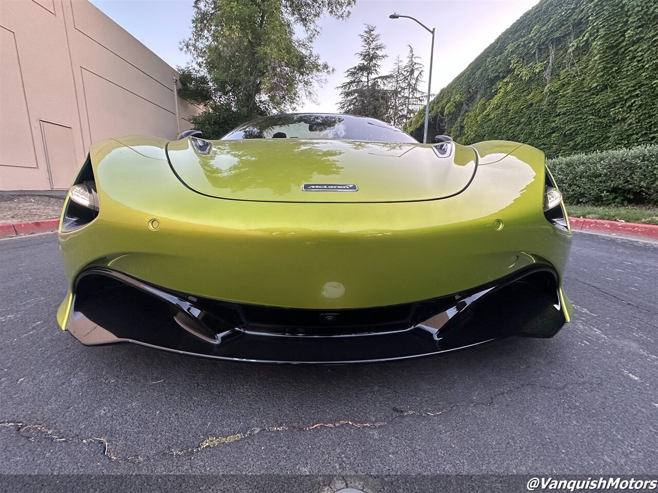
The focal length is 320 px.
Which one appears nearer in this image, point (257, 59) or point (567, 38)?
point (567, 38)

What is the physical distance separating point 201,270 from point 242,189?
29 cm

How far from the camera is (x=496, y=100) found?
35.5 feet

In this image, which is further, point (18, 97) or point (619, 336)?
point (18, 97)

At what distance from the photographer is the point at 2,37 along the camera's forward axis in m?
7.11

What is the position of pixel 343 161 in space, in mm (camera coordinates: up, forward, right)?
(339, 1295, 56)

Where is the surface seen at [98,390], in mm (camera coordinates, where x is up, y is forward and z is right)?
(-510, 1149, -816)

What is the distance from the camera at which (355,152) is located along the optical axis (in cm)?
143

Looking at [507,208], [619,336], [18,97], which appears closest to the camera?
[507,208]

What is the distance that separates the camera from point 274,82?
44.1ft

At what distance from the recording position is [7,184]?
24.3ft

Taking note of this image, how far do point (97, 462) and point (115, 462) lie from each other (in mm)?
47

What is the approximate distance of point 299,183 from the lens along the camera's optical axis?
43.1 inches

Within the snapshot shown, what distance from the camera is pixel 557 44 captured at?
27.4 feet

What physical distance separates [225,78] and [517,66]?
37.1 ft

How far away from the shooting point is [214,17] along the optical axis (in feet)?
44.0

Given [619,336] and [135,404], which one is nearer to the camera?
[135,404]

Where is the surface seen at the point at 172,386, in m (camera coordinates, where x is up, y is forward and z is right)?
(-0.51, 1.17, -0.57)

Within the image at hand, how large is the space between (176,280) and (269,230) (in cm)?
32

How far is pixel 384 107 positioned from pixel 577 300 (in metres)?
34.5

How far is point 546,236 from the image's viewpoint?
1048 mm

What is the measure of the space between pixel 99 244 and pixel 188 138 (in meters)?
0.79

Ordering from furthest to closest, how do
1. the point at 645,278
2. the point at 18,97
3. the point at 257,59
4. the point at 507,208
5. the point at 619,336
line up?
the point at 257,59 > the point at 18,97 > the point at 645,278 > the point at 619,336 > the point at 507,208
